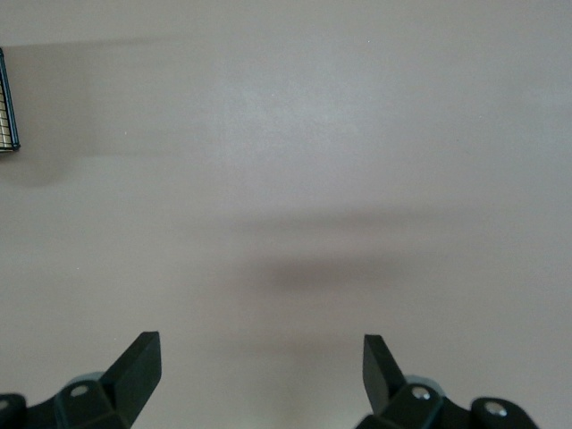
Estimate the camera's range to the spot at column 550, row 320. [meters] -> 0.557m
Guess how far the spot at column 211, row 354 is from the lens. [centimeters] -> 59.9cm
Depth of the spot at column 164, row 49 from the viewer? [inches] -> 20.6in
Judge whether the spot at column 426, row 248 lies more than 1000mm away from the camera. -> No
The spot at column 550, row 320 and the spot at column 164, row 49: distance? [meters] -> 0.748m
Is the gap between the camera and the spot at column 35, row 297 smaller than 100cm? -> Yes
